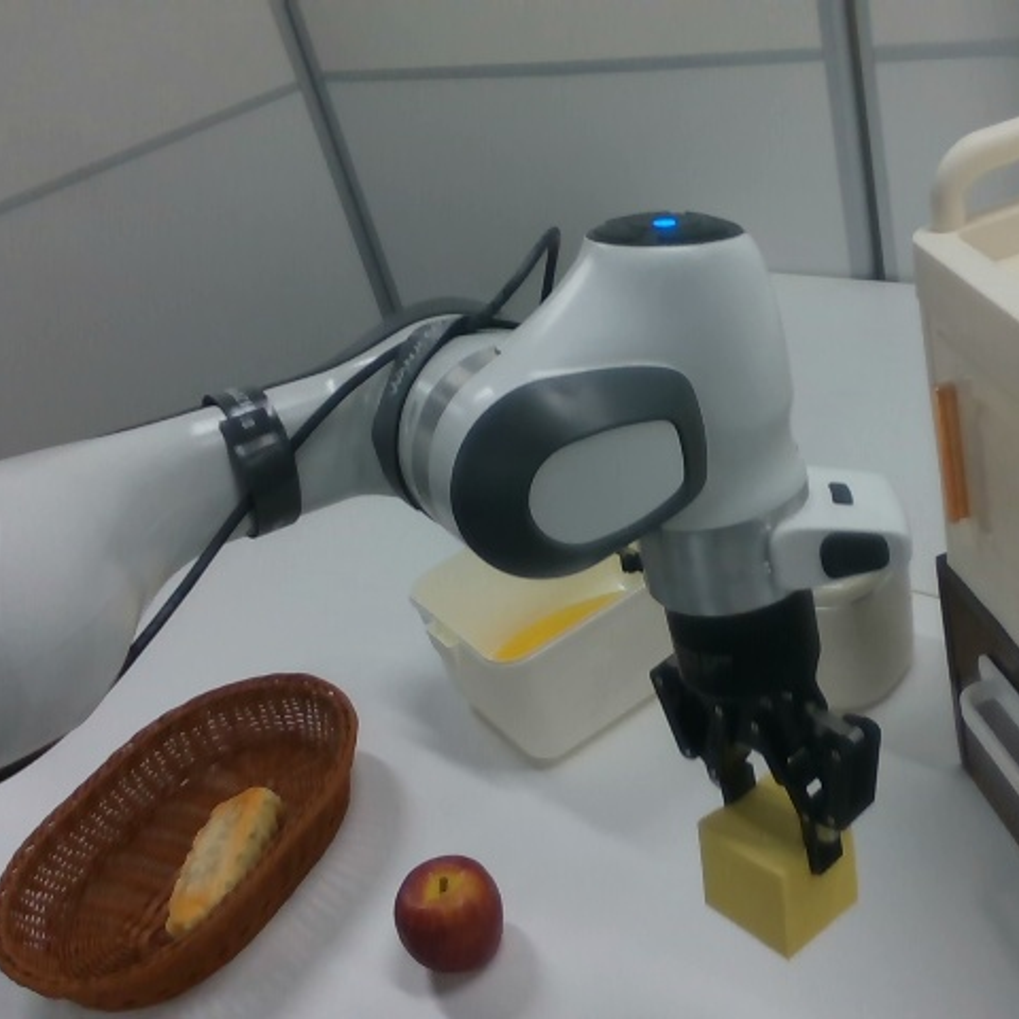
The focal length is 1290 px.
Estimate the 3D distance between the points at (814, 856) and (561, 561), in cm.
25.7
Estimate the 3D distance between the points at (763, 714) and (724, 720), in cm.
2.4
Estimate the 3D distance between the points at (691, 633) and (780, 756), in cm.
8.7
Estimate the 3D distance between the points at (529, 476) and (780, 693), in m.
0.197
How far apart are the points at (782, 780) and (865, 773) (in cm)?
4.4
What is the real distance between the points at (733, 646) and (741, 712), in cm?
6.8
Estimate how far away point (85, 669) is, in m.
0.457
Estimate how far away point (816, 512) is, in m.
0.598
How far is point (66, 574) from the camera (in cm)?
44.9
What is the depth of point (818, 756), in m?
0.672
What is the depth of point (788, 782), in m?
0.660
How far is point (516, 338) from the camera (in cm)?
54.0
